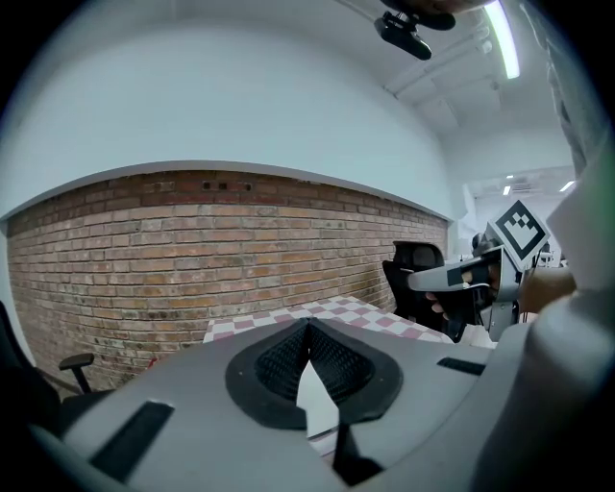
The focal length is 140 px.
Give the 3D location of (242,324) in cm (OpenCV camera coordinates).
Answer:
(-27.9, 33.6, 56.8)

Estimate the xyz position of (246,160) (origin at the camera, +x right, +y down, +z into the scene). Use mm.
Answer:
(-241, -353, 513)

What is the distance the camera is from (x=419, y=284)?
0.167m

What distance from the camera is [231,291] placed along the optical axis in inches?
24.44

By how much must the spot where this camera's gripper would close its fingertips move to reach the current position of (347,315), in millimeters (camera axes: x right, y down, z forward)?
(187, 268, 530)

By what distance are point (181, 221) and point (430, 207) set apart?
6.938ft

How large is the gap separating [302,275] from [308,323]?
0.686m

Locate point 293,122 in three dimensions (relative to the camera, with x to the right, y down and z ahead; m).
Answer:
(-0.063, -0.628, 0.592)

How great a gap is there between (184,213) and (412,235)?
5.957ft

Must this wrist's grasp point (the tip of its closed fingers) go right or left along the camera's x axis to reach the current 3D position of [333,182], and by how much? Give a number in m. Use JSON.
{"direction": "right", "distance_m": 0.144}

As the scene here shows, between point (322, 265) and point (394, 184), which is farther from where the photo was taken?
point (394, 184)

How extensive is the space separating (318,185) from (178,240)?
0.768 m

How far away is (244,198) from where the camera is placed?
638mm

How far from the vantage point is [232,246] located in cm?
62.3

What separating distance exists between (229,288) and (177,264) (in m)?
0.261

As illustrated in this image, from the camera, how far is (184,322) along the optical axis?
0.521m

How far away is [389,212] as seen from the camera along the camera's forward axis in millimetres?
1105

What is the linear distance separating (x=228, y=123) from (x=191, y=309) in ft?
2.778

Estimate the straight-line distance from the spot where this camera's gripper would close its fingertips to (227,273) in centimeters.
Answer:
62.8

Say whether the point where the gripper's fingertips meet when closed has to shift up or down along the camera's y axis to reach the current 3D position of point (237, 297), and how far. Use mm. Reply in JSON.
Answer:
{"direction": "down", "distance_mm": 181}

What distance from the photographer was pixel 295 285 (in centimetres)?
76.1

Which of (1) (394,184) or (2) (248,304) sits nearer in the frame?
(2) (248,304)

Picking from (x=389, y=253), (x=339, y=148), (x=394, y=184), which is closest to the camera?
(x=339, y=148)

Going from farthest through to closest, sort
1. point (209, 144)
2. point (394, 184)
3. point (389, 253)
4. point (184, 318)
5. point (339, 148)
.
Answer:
point (389, 253)
point (394, 184)
point (339, 148)
point (184, 318)
point (209, 144)

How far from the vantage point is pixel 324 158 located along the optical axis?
2.199 feet

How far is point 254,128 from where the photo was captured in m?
0.515

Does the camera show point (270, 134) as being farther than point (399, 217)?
No
